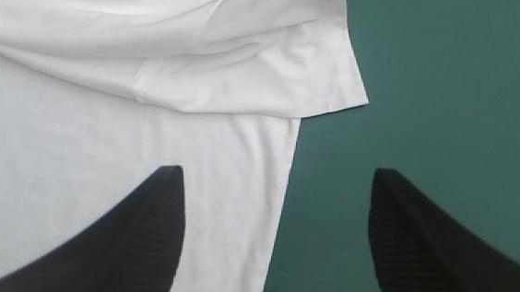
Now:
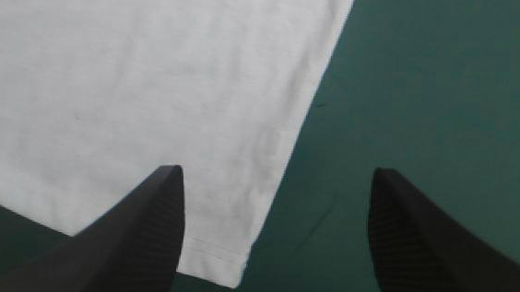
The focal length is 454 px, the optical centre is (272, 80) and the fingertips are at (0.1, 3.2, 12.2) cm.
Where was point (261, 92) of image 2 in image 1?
[219, 287]
